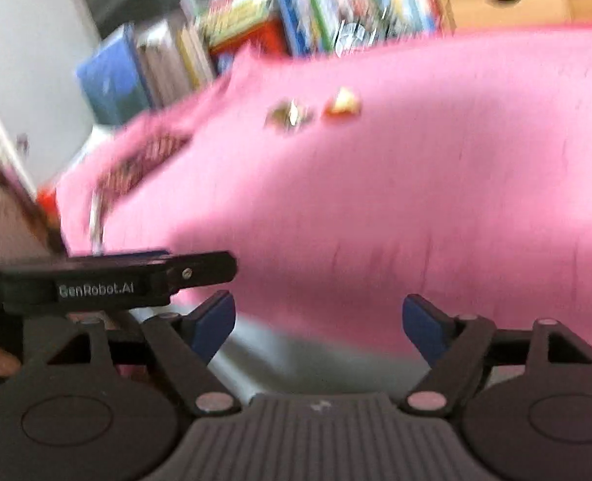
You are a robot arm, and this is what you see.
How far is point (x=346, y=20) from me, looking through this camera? Looks like 0.681 m.
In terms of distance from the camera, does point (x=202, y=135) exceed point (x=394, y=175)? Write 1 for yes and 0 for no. 1
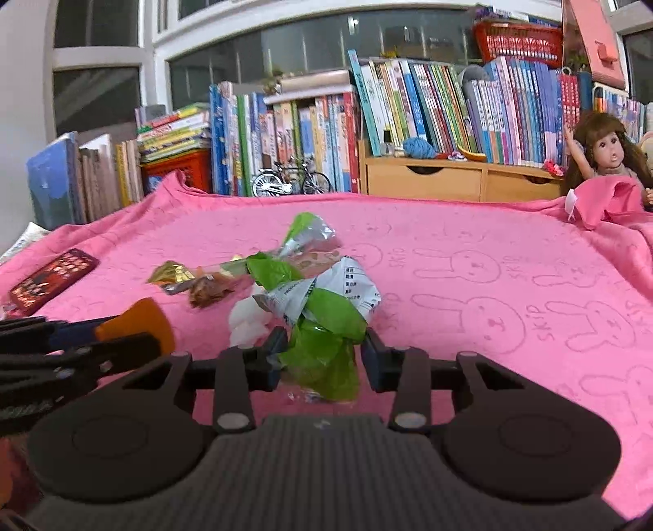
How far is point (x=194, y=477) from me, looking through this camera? Looks like 0.038 m.
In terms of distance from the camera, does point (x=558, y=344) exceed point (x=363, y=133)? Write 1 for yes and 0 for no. 0
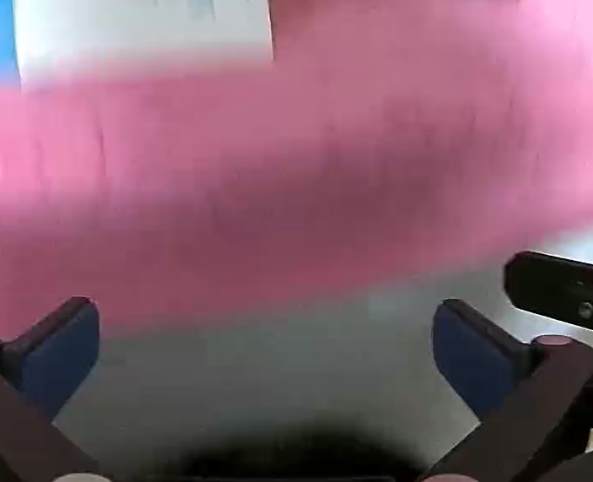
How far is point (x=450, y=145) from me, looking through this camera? Looks like 0.242 m.
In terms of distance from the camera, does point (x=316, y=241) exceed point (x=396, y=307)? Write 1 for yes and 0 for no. 0
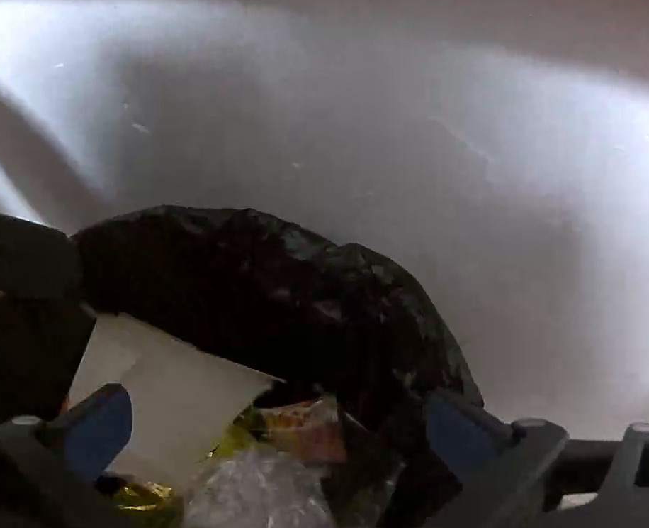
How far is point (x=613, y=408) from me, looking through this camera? Looks like 0.331 m.
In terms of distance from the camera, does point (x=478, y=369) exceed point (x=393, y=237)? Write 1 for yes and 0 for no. 1
